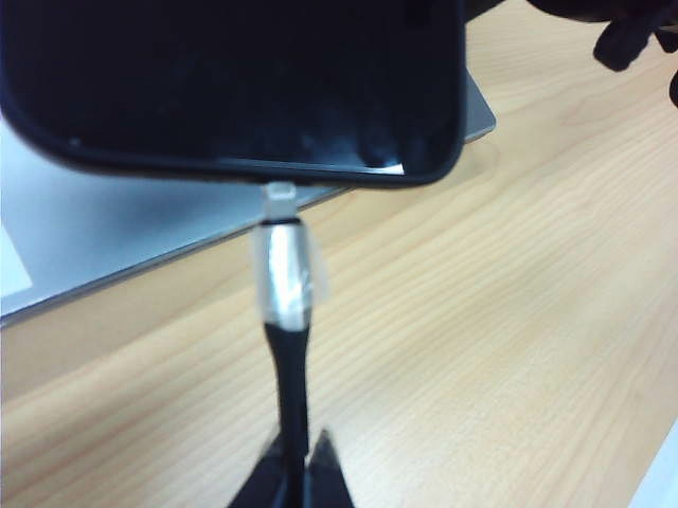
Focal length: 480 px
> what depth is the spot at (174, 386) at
approximately 15.2 cm
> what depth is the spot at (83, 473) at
approximately 13.3 cm
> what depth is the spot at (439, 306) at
approximately 22.0 cm
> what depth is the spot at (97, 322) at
approximately 14.8 cm
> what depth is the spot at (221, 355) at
approximately 16.3 cm
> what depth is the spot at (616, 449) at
approximately 24.6 cm
